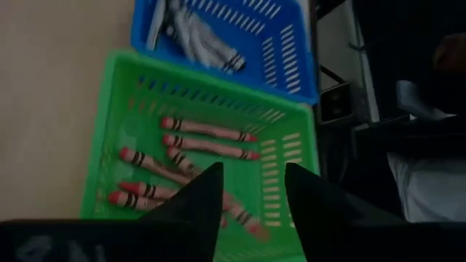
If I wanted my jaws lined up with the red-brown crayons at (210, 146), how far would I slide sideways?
3.0 centimeters to the left
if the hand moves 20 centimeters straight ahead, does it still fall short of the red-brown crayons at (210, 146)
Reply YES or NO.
NO
